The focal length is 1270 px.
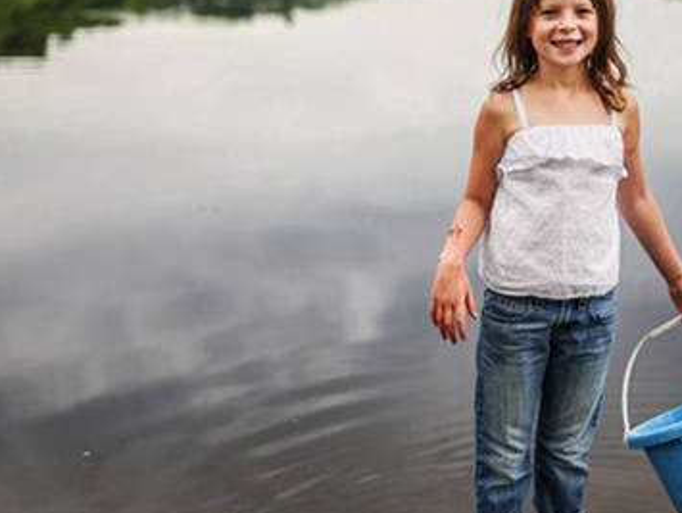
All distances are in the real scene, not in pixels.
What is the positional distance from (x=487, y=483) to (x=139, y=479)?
5.89ft

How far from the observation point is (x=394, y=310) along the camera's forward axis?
7499 millimetres

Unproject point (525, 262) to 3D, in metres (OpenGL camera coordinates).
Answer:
(0.57, -0.02, -3.94)

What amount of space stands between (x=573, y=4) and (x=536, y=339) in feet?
3.47

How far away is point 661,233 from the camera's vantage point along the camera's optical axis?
168 inches

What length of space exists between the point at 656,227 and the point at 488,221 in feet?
2.00

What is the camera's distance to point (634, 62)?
64.0ft

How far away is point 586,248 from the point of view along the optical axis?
3.95m

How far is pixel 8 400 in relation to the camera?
242 inches

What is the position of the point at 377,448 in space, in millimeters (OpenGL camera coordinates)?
(162, -833, -5627)

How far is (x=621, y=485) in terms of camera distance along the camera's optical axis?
208 inches

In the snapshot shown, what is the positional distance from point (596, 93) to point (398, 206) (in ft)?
19.3

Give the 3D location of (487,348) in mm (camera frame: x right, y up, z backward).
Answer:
(467, -292, -4078)

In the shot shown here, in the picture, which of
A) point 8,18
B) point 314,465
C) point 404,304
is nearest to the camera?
point 314,465

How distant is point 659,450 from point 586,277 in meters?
0.62

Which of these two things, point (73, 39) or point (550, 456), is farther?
point (73, 39)

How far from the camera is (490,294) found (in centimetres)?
404

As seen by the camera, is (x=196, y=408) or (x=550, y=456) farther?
(x=196, y=408)

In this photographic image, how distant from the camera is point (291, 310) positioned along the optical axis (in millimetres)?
7472

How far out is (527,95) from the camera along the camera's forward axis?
4005 millimetres

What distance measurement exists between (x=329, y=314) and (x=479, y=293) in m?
1.01

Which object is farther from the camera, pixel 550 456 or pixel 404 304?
pixel 404 304

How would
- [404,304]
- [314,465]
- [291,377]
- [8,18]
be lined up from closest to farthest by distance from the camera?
[314,465] < [291,377] < [404,304] < [8,18]
